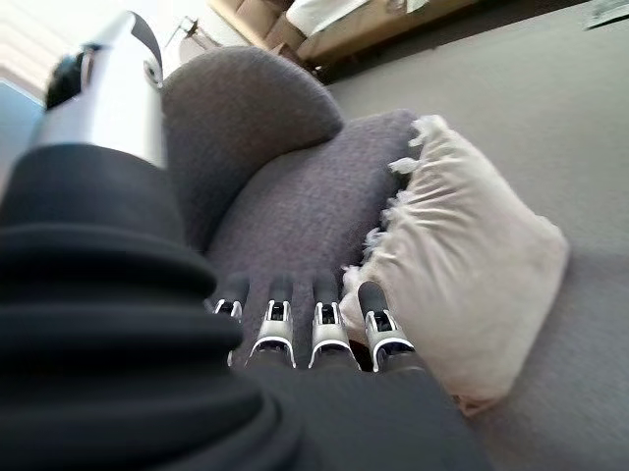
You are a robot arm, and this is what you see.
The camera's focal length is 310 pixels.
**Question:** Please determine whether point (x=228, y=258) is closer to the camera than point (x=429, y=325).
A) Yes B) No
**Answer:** B

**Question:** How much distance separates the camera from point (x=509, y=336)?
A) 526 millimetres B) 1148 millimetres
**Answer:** A

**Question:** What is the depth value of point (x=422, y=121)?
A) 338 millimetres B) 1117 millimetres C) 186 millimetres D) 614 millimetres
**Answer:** D

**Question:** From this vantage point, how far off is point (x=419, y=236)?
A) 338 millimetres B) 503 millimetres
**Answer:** B

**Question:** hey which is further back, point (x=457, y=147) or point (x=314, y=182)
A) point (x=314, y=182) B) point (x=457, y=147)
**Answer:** A

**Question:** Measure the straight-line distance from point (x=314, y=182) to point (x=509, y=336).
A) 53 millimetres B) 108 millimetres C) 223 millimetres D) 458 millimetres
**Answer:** D

